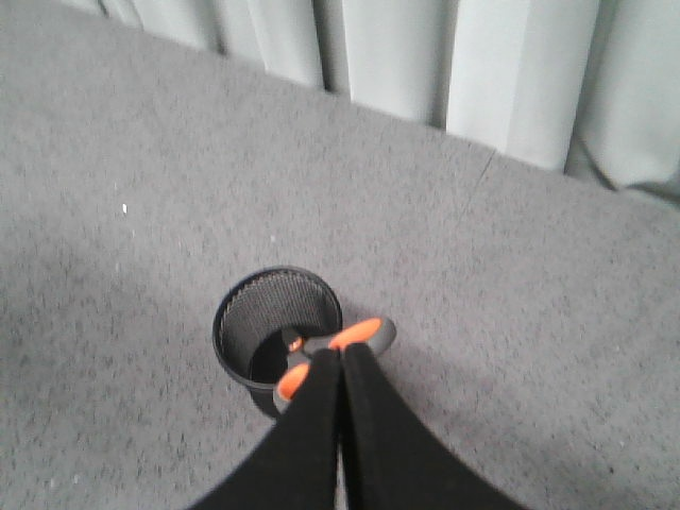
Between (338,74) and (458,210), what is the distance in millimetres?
231

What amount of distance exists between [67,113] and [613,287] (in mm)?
623

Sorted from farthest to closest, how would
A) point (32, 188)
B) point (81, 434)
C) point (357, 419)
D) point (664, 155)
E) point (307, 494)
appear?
point (32, 188), point (664, 155), point (81, 434), point (357, 419), point (307, 494)

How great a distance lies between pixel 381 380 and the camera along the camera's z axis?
0.094 metres

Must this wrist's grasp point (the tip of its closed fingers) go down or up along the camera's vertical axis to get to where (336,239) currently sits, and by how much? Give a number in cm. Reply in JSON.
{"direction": "up", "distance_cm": 3.6}

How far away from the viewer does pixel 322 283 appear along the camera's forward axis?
1.228ft

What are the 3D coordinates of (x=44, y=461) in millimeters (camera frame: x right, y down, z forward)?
(-233, 169, 407)

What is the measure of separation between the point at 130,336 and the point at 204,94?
0.311 metres

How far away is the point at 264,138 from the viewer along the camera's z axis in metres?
0.583

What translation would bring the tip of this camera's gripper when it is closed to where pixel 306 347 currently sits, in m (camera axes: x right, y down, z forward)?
(-0.027, 0.040, 0.240)

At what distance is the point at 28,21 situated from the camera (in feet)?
2.407

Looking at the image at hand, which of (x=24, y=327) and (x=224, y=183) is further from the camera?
(x=224, y=183)

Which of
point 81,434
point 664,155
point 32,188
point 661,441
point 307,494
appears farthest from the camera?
point 32,188

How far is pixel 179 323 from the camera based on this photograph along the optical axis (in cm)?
46.6

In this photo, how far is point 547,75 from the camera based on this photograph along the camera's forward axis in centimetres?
46.4

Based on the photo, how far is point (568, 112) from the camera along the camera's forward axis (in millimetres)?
489

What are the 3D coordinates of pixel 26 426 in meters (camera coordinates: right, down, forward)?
(-0.257, 0.148, 0.424)

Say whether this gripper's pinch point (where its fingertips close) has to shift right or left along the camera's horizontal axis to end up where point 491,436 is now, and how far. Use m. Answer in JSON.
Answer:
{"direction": "right", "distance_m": 0.111}

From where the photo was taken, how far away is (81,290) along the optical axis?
1.616 ft

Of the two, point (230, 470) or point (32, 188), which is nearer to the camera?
point (230, 470)

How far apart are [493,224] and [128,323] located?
0.351 meters

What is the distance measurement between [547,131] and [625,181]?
10.1 cm

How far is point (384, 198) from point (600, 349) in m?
0.236

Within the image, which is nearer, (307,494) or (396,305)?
(307,494)

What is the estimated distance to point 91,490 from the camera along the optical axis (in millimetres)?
394

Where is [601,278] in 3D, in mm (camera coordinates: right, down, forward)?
(227, 31, 463)

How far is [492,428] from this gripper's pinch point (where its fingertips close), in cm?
32.4
